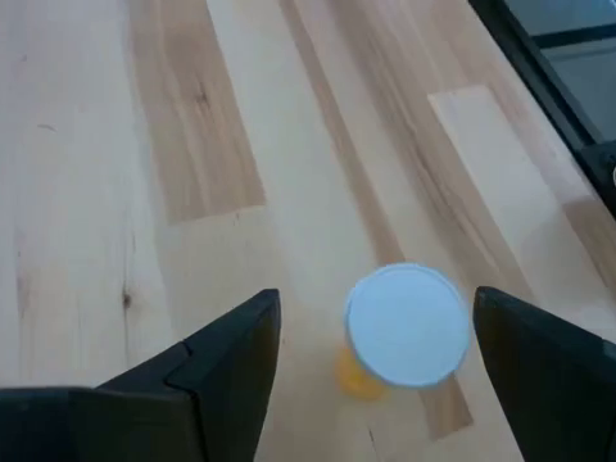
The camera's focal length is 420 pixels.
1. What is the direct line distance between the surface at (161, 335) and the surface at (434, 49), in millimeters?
185 mm.
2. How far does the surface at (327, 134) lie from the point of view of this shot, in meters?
0.183 m.
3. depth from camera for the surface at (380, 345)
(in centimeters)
8.3 cm.
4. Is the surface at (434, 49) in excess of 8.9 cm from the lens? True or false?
True.
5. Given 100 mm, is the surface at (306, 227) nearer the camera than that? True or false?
False.
